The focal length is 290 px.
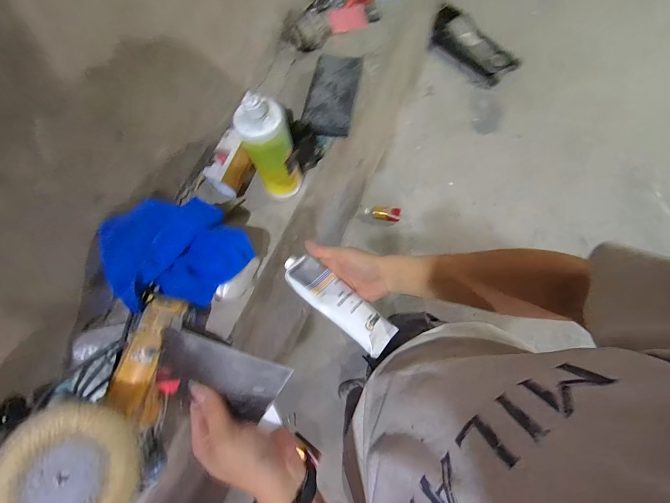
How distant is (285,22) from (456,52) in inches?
57.54

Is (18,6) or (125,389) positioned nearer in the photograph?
(18,6)

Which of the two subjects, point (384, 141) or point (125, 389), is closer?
point (125, 389)

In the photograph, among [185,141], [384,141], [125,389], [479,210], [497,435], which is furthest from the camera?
[479,210]

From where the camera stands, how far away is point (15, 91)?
34.8 cm

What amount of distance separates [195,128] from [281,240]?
0.292m

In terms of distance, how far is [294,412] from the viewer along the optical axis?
1.236 metres

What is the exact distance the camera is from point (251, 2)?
2.139ft

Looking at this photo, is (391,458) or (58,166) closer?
(391,458)

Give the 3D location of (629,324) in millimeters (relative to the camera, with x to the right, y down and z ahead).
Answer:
(252, 62, 252)

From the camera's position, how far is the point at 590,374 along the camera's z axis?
0.697 feet

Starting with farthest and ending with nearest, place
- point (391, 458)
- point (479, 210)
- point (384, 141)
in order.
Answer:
point (479, 210), point (384, 141), point (391, 458)

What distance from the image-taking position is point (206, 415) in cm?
28.8

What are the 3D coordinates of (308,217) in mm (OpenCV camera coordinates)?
(-70, -88, 762)

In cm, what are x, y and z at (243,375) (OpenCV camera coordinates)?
(-9.3, 12.5, 29.7)

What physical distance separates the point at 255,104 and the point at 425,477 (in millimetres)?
511

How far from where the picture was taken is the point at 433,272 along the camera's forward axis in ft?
1.334

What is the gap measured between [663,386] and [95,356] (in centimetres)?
72.6

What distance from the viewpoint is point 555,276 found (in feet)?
1.112

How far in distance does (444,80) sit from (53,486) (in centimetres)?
216.9

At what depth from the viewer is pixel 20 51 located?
1.118 feet

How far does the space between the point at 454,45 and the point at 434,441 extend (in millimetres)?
2181

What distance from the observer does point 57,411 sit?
0.383 m
